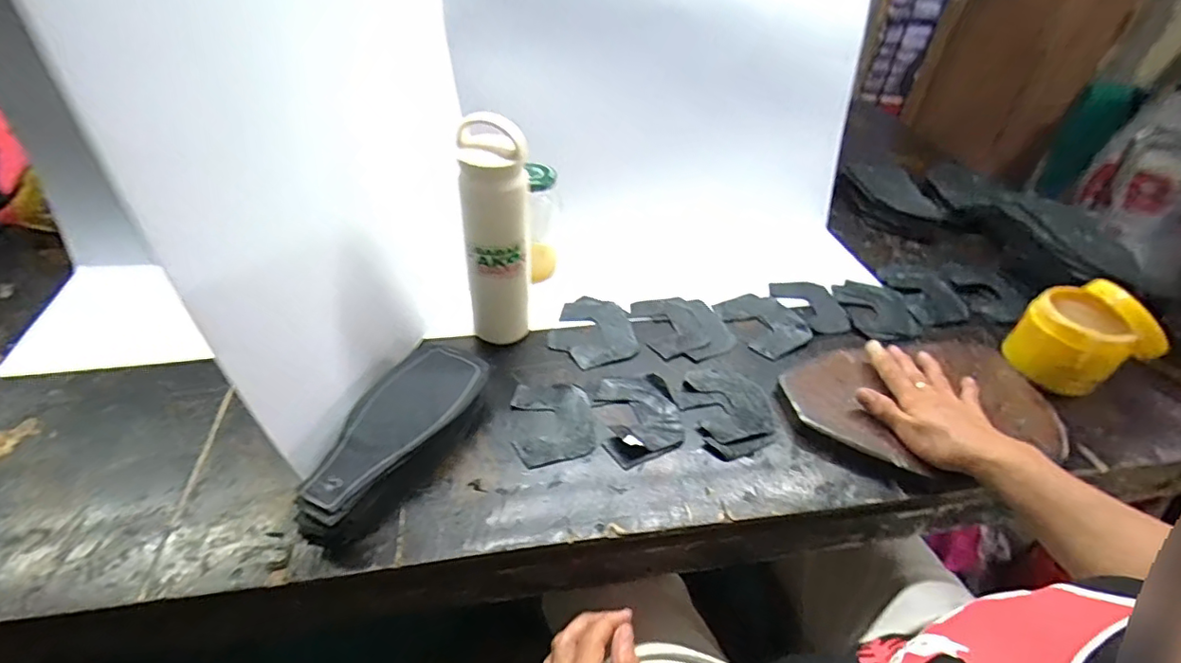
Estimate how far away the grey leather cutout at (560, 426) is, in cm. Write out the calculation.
Edge pixels: (511, 438), (598, 438)
Physical size ≈ 8.6 cm
Size in pixels = 598 - 511 = 87 px
Focal length ≈ 560 px
Distance from the camera = focal length * physical size / size in pixels = 560 * 8.6 / 87 = 55.4 cm
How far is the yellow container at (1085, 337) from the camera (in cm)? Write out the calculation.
Edge pixels: (1013, 368), (1141, 303)
Physical size ≈ 15.8 cm
Size in pixels = sqrt((1141 - 1013)^2 + (368 - 303)^2) = 144 px
Distance from the camera = focal length * physical size / size in pixels = 560 * 15.8 / 144 = 61.4 cm
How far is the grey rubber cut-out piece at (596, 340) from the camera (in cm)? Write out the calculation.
Edge pixels: (546, 342), (639, 343)
Physical size ≈ 10.9 cm
Size in pixels = sqrt((639 - 546)^2 + (343 - 342)^2) = 93 px
Distance from the camera = focal length * physical size / size in pixels = 560 * 10.9 / 93 = 65.6 cm
